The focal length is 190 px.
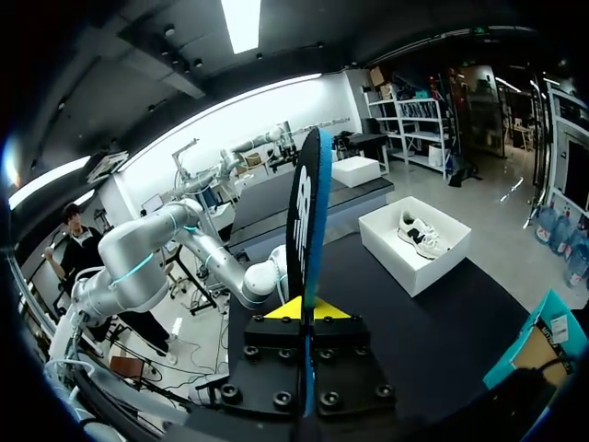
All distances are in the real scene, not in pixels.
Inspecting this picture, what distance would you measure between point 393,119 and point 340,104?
1.492 meters

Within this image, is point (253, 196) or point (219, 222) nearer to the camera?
point (253, 196)

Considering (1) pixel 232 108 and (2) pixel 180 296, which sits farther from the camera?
(1) pixel 232 108

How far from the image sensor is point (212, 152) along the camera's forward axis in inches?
157.08

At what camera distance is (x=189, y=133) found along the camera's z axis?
11.994ft

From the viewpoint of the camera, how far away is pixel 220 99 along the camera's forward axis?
3466 millimetres

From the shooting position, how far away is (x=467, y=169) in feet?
8.154

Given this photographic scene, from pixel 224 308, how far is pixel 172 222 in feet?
5.470

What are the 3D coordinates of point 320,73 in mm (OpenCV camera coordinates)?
(303, -3722, 3601)

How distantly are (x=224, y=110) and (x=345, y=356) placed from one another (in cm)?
499.3

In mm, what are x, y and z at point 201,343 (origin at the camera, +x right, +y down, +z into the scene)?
(-1055, 1155, 1429)

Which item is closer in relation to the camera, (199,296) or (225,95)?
(199,296)

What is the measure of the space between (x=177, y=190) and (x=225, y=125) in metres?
3.167

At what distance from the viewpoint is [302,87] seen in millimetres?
3838

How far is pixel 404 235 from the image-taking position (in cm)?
78.8

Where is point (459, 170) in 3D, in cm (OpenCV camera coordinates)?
(257.2, -94.7, 243.8)

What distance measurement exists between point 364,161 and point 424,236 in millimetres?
1019

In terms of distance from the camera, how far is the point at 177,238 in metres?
0.595

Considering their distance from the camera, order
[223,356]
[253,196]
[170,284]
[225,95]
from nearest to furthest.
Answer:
[223,356] < [253,196] < [170,284] < [225,95]

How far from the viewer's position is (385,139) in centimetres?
319.9

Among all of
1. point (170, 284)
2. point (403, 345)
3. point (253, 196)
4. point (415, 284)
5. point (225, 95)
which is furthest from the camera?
point (225, 95)

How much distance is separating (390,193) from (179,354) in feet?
11.634

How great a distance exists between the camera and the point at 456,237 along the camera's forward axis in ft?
1.913
